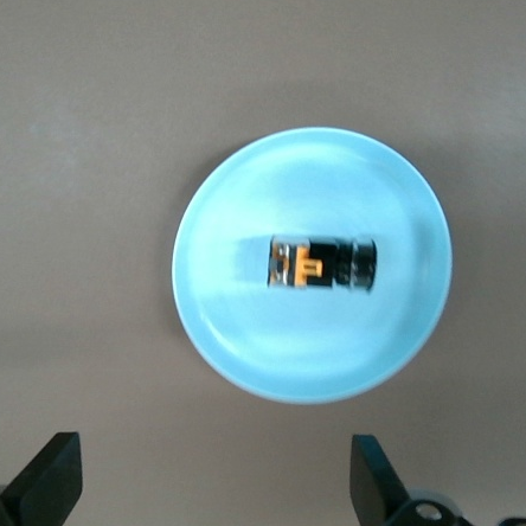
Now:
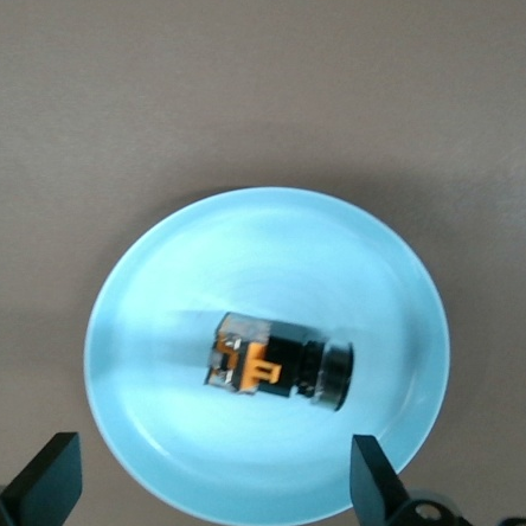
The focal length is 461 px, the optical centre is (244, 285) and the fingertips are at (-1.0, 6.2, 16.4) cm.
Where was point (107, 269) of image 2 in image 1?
[178, 214]
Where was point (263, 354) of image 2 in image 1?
[308, 254]
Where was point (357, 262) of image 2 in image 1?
[369, 181]
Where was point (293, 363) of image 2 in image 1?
[330, 257]
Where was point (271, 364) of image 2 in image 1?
[315, 261]
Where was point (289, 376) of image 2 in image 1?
[329, 269]
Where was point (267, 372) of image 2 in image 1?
[313, 268]
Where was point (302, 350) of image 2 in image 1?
[337, 249]
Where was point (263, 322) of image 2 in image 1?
[303, 235]
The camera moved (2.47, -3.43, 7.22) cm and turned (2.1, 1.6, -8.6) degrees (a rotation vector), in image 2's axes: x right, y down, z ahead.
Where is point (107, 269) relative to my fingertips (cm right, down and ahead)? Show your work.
Match in image 1: (178, 214)
Lens distortion: small
Corrected for the turn = (178, 214) rotated by (-2.1, -1.6, 8.6) degrees = (175, 221)
Disparity in x = 175 - 107 = 68 px
Pixels from centre = 175 - 244 = -69 px
Depth = (focal length × move right - pixels from centre × move ahead) / disparity = (461 × 2.47 - (-69) × 7.22) / 68 = (1138.67 - (-498.18)) / 68 = 1636.85 / 68 = 24.1 cm
Right of the camera = (x - centre x) × depth / focal length = (107 - 244) × 24.1 / 461 = -7.2 cm
Down from the camera = (y - centre y) × depth / focal length = (269 - 285) × 24.1 / 461 = -0.8 cm
Offset = (right, down, depth) - fingertips = (-7.2, -0.8, 24.1) - (-1.0, 6.2, 16.4) = (-6.2, -7.0, 7.7) cm
If I closed now, would that point be between the fingertips? no
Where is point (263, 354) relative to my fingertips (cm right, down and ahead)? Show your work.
Match in image 1: (308, 254)
Lens distortion: small
Corrected for the turn = (308, 254) rotated by (-2.1, -1.6, 8.6) degrees = (298, 280)
Disparity in y = 280 - 354 = -74 px
Pixels from centre = 280 - 285 = -5 px
Depth = (focal length × move down - pixels from centre × move ahead) / disparity = (461 × (-3.43) - (-5) × 7.22) / (-74) = (-1581.23 - (-36.1)) / (-74) = -1545.13 / (-74) = 20.9 cm
Right of the camera = (x - centre x) × depth / focal length = (263 - 244) × 20.9 / 461 = 0.9 cm
Down from the camera = (y - centre y) × depth / focal length = (354 - 285) × 20.9 / 461 = 3.1 cm
Offset = (right, down, depth) - fingertips = (0.9, 3.1, 20.9) - (-1.0, 6.2, 16.4) = (1.9, -3.1, 4.5) cm
If I closed now, would that point be between the fingertips? no
